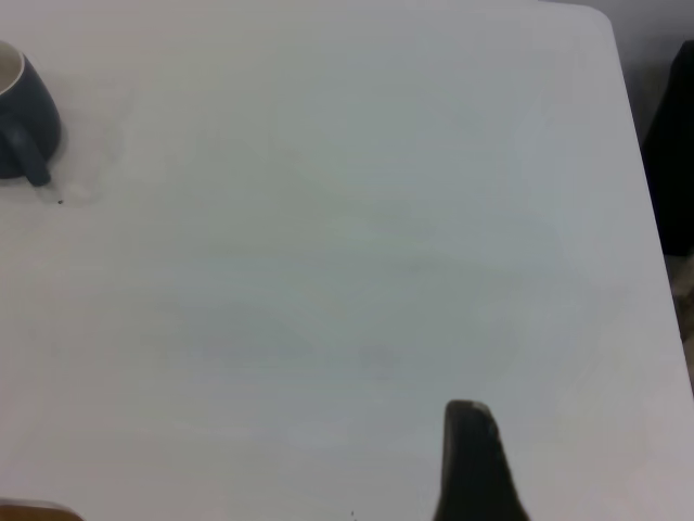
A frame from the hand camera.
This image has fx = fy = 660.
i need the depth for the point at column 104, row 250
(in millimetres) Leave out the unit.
528
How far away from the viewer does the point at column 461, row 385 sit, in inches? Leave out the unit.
19.1
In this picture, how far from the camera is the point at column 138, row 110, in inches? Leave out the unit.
23.9
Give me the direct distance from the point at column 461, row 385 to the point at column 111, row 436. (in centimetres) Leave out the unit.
24.9
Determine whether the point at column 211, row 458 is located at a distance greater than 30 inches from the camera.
No.
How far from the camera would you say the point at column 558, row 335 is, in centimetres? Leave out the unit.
51.1
